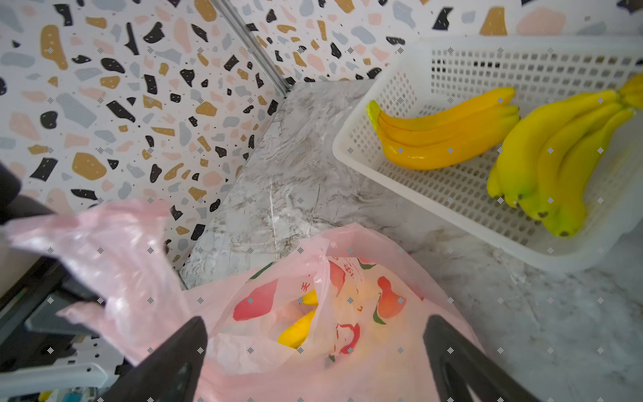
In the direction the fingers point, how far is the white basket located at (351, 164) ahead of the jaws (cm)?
29.9

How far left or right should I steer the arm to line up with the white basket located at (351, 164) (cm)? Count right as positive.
5.5

